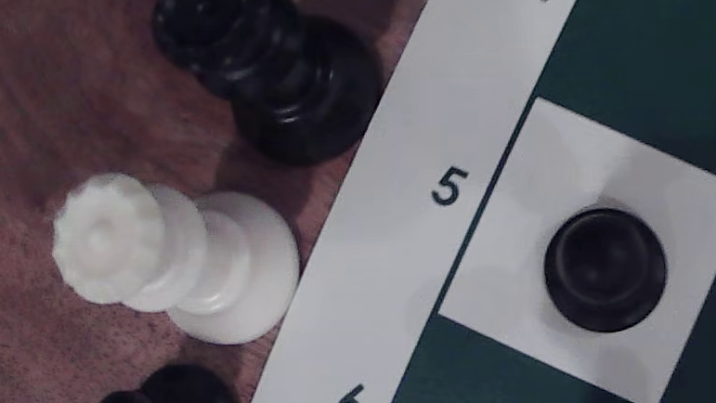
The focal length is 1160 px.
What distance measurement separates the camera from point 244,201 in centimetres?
17.8

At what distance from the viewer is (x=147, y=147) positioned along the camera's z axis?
189mm

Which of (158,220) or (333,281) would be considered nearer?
(158,220)

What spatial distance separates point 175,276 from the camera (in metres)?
0.147

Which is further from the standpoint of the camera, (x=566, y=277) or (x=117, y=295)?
(x=566, y=277)

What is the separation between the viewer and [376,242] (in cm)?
17.8

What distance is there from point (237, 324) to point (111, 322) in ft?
0.090

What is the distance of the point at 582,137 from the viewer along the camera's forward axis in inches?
6.79

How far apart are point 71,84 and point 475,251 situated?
79 millimetres

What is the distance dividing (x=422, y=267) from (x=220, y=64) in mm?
52

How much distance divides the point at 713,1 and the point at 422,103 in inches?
1.91

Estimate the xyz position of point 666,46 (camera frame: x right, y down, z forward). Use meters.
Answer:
(0.047, -0.024, 0.172)

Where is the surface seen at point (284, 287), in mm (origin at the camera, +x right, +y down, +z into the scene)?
(-12, 13, 177)

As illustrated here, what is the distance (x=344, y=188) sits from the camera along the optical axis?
180 millimetres

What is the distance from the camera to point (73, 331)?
0.188 metres

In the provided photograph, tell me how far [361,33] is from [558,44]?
0.032m

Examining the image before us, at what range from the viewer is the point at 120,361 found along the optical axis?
0.608ft

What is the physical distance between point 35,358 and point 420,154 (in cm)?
7.6

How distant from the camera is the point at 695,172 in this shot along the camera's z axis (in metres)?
0.168

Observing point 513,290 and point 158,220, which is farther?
point 513,290

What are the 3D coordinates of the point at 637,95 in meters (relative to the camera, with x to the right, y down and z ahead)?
(0.042, -0.017, 0.172)
